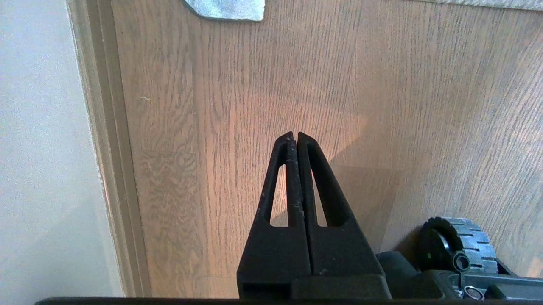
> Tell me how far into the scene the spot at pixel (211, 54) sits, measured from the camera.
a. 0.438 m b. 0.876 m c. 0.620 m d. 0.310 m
a.
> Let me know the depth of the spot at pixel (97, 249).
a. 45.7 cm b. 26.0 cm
a.
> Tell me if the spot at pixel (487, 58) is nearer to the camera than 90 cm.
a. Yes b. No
a.
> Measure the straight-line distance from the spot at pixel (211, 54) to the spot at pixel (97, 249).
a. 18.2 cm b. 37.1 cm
b.
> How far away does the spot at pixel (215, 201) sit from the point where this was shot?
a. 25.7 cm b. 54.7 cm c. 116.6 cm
b.
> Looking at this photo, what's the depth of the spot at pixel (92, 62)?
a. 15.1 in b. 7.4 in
a.
